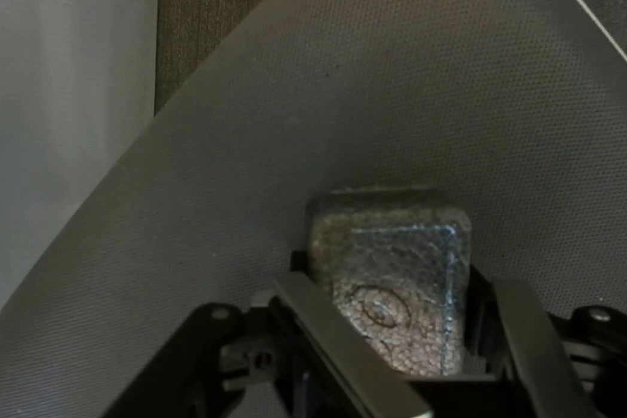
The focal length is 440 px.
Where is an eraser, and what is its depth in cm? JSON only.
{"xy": [392, 244], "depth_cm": 13.5}
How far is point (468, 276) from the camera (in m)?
0.14
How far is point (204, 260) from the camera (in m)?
0.19
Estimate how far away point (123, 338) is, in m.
0.20
